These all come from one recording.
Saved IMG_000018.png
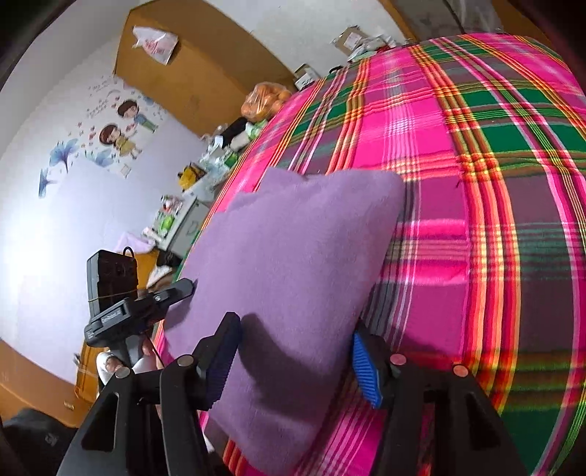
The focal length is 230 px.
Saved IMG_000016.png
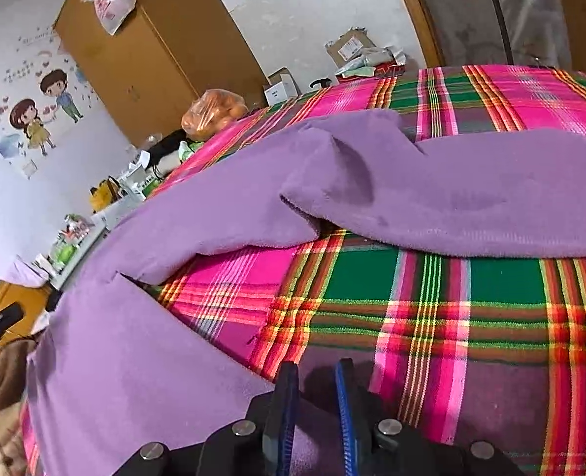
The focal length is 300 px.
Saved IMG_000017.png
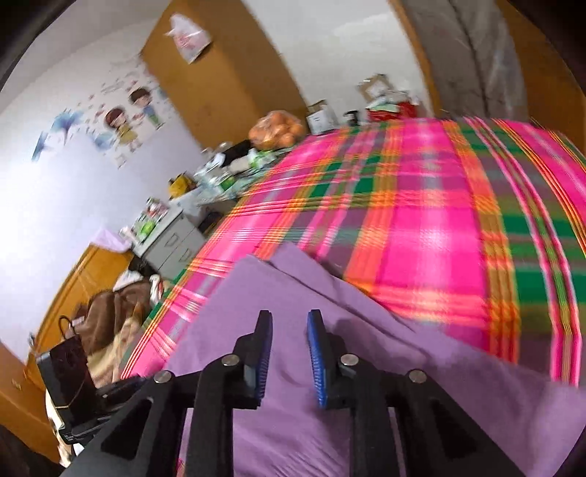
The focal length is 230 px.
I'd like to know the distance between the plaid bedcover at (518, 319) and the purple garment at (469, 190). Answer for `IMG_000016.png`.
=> 8.6 cm
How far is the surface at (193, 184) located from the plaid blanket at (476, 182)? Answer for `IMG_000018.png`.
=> 173.4 cm
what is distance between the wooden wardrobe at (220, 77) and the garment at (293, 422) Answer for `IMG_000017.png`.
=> 161.0 cm
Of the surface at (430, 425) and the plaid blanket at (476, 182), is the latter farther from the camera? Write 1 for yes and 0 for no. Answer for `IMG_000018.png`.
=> 1
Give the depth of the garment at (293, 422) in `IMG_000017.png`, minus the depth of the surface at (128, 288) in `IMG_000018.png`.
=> -9.3 cm
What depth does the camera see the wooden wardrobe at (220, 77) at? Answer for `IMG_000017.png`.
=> 103.3 cm
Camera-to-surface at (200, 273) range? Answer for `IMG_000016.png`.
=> 23.5 cm
